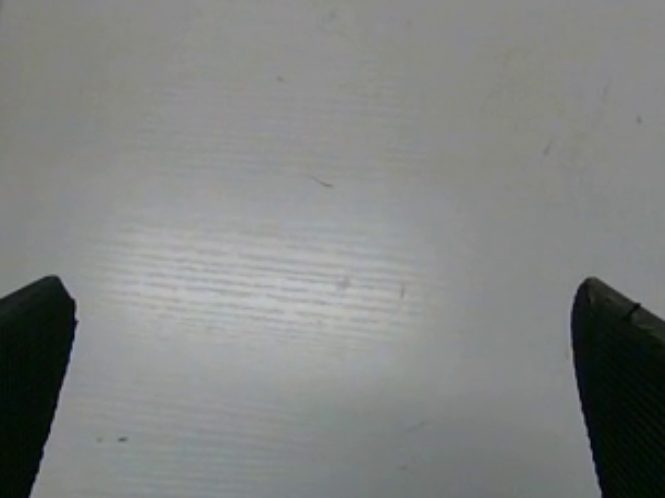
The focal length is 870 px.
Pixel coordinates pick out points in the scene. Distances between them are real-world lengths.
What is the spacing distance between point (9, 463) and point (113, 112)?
1.094 feet

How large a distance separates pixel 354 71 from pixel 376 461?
0.193 m

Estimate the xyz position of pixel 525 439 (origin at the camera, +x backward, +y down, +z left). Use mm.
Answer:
(-413, 90, -92)

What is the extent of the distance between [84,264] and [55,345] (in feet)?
0.963

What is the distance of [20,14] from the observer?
0.444 metres

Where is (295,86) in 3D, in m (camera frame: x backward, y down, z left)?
(-0.437, -0.083, 0.019)

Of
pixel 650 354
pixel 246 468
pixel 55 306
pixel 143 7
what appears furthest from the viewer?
pixel 143 7

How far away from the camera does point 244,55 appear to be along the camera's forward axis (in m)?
0.439

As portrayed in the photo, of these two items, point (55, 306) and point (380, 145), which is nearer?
point (55, 306)

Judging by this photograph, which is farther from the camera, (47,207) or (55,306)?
(47,207)

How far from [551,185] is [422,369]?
112mm

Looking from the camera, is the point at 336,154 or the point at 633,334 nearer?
the point at 633,334

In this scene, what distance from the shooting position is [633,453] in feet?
0.378

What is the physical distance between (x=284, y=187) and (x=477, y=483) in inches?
6.67

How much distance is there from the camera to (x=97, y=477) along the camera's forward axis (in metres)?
0.414

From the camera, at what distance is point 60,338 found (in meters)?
0.144

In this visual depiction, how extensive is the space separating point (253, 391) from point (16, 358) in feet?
0.973

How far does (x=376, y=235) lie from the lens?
42.7 centimetres

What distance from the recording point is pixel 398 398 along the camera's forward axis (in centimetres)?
41.7

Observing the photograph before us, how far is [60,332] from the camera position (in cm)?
14.4

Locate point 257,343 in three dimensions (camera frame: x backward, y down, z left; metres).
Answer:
(-0.421, 0.045, 0.036)

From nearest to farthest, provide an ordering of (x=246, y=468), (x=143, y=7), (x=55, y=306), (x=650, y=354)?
1. (x=650, y=354)
2. (x=55, y=306)
3. (x=246, y=468)
4. (x=143, y=7)

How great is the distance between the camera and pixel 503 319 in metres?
0.421
